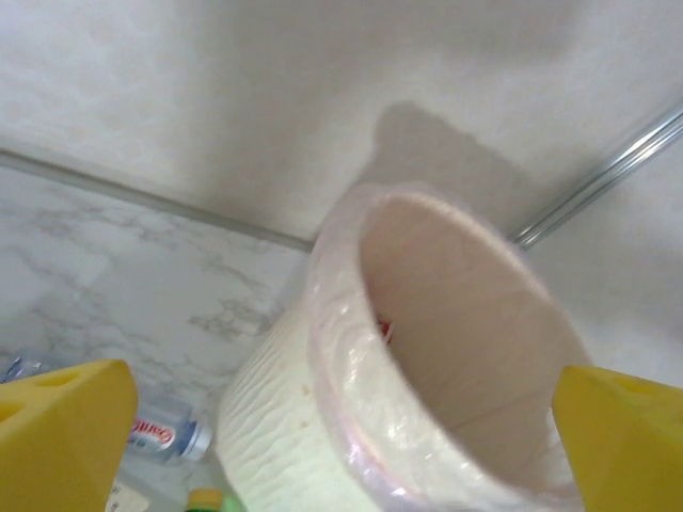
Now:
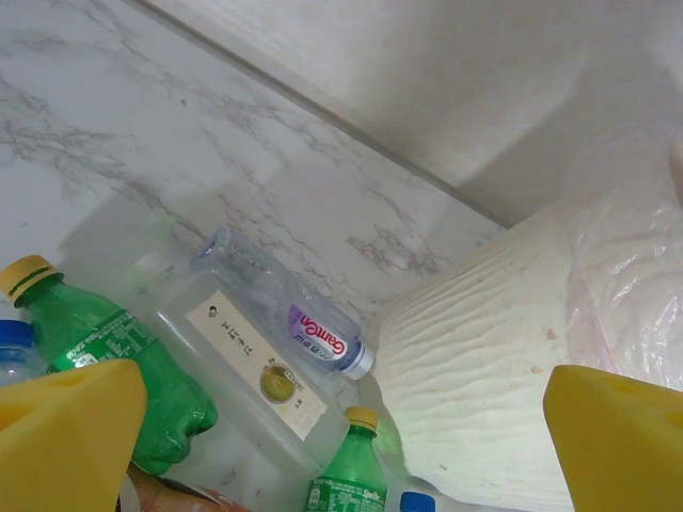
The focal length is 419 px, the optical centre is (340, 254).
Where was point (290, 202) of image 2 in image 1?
[120, 297]
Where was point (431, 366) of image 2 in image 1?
[249, 434]
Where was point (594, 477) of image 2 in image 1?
on the gripper
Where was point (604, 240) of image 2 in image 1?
[320, 303]
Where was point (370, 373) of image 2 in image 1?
[212, 450]
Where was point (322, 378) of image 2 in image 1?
[165, 466]
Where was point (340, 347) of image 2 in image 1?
[168, 434]
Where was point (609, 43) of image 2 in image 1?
[385, 104]
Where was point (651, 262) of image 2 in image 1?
[343, 319]
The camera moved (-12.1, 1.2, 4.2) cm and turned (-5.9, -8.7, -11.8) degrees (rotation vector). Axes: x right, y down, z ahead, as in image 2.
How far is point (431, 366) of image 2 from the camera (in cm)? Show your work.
Same point in image 1: (249, 434)
Lens distortion: small
Corrected for the turn = (249, 434) rotated by (5.9, 8.7, 11.8) degrees = (287, 367)
Parallax in x = 287 - 431 = -144 px
Pixels from centre = 287 - 340 = -53 px
Depth = (focal length * move right - pixels from centre * move ahead) / parallax = (419 * (-12.1) - (-53) * 4.2) / (-144) = (-5069.9 - (-222.6)) / (-144) = -4847.3 / (-144) = 33.7 cm
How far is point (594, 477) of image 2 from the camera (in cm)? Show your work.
Same point in image 1: it moves with the camera, so can't triangulate
Depth ~ 7.7 cm
